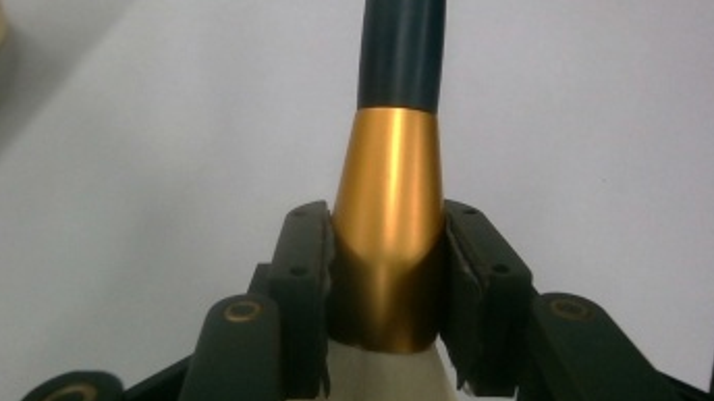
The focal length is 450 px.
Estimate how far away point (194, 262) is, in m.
0.154
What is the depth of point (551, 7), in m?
0.229
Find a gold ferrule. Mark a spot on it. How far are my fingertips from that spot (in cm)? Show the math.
Where the fingertips would meet: at (377, 239), depth ≈ 11.4 cm
Gold ferrule: at (389, 221), depth ≈ 7.5 cm
Ahead = object depth − fingertip depth = 7.5 − 11.4 = -3.9 cm
Right of the fingertips ≈ -0.1 cm
Down from the fingertips ≈ -0.6 cm
Distance = √(ahead² + right² + down²) = √((-3.9)² + (-0.1)² + (-0.6)²) = 3.9 cm
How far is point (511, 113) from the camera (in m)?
0.202
